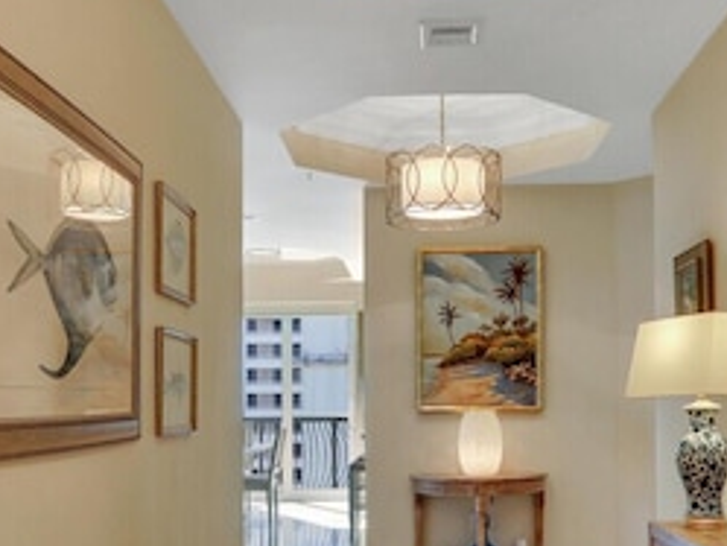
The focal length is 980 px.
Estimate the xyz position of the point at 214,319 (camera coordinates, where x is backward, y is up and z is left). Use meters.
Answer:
(-4.33, -0.21, 0.66)

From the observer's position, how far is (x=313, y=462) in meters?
11.8

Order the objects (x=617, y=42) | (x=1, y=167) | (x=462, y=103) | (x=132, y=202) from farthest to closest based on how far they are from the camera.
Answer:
(x=462, y=103) → (x=617, y=42) → (x=132, y=202) → (x=1, y=167)

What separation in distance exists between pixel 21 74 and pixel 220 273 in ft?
7.52

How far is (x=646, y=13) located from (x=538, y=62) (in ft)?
2.01

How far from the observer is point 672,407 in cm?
457

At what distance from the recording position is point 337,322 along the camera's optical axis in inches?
467

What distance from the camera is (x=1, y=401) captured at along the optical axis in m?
2.08

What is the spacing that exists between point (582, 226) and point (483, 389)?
4.12ft

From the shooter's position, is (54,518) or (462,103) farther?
(462,103)

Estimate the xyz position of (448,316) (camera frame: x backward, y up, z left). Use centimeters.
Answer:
(-645, -30, -56)

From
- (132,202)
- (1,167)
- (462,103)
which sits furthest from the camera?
(462,103)

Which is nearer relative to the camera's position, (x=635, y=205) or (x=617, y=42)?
(x=617, y=42)

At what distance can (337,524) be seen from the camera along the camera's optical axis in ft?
30.5

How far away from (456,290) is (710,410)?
132 inches

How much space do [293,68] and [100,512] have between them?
2.19m

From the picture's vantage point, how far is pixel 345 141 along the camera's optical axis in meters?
6.12

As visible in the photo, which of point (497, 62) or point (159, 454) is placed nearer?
point (159, 454)

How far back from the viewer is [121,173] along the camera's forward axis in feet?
9.69

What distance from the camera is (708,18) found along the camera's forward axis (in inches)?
147

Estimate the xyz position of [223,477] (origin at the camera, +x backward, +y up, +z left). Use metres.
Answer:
(-4.38, -0.93, 0.63)

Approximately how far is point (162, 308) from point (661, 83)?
8.17ft

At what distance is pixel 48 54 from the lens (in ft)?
8.05
